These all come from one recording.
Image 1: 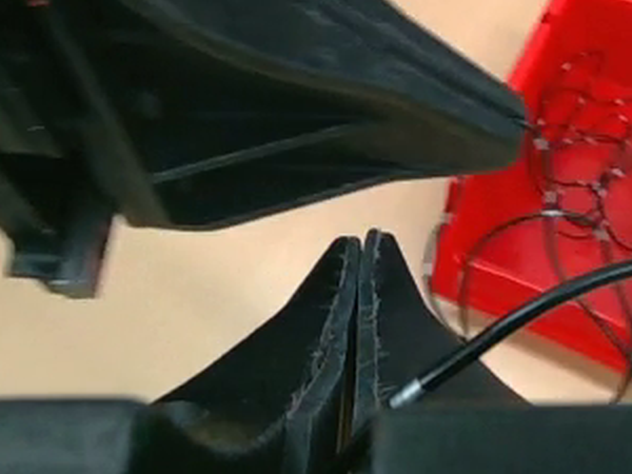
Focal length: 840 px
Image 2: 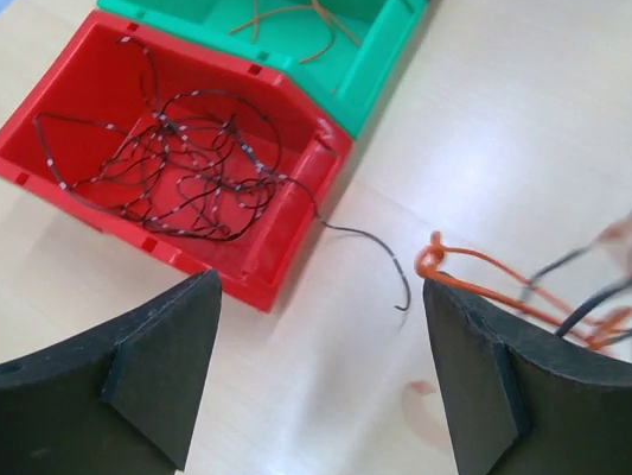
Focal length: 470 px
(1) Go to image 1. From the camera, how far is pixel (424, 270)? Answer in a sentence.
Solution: It's 45.7 centimetres away.
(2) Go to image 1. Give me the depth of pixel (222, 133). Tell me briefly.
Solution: Looks like 16.5 centimetres.
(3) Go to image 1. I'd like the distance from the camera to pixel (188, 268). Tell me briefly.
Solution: 49.6 centimetres or so.
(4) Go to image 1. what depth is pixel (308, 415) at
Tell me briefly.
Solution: About 7.4 centimetres from the camera.
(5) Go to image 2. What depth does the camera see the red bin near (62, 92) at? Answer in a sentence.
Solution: It's roughly 28.7 centimetres from the lens.
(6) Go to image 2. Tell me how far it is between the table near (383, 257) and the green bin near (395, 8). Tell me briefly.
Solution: Approximately 16.6 centimetres.
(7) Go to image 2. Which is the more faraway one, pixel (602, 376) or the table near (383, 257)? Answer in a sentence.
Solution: The table near (383, 257) is deeper.
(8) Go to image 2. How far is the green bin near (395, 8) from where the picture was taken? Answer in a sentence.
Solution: It's about 30.4 centimetres away.
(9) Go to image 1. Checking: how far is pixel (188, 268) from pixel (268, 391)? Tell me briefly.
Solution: Close to 41.9 centimetres.
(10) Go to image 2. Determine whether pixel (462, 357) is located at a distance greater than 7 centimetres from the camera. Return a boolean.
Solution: true
